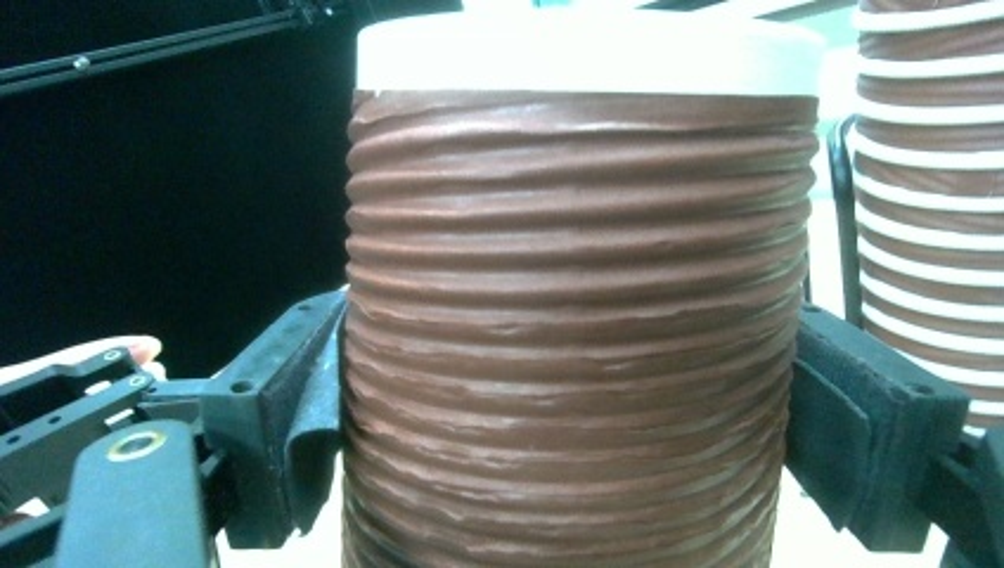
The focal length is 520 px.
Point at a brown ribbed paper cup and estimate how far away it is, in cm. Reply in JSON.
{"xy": [578, 330], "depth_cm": 5.7}
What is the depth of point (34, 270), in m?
1.071
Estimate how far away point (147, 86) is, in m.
1.127
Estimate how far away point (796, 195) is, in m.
0.066
